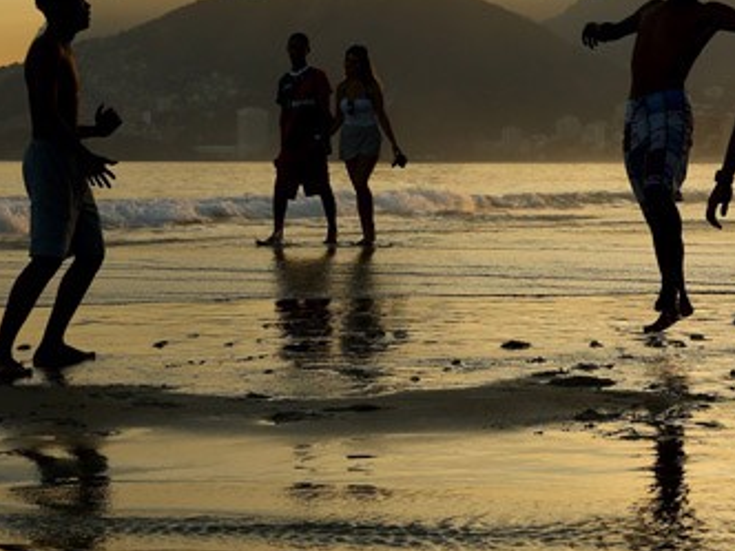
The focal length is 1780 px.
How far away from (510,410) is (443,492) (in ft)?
5.91

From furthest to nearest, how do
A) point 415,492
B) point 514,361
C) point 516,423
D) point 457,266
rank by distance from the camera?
point 457,266, point 514,361, point 516,423, point 415,492

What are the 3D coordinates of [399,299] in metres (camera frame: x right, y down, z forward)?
(0.24, 0.18, 12.95)

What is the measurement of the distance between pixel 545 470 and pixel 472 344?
13.5 feet

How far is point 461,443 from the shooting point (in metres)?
6.27

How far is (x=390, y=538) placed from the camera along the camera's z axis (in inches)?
182

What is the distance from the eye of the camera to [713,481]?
5.44 meters

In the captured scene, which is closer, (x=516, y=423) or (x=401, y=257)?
(x=516, y=423)

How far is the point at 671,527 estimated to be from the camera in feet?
15.4

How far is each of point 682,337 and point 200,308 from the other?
12.3 ft

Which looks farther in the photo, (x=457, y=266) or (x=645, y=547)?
(x=457, y=266)

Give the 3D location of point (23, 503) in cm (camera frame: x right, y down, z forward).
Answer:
(-98, 65, 517)

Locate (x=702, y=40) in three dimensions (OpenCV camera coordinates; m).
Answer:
(1.92, -1.34, 10.05)

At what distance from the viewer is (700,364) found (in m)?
8.74

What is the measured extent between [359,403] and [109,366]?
198cm

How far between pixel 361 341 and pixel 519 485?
458 centimetres

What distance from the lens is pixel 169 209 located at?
32019mm

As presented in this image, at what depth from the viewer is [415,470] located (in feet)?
18.7

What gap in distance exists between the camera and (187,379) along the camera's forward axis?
8.21 meters

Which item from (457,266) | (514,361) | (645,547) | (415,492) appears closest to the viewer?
(645,547)

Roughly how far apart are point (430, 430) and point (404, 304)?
5966 mm

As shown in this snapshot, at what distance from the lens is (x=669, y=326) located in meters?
10.5
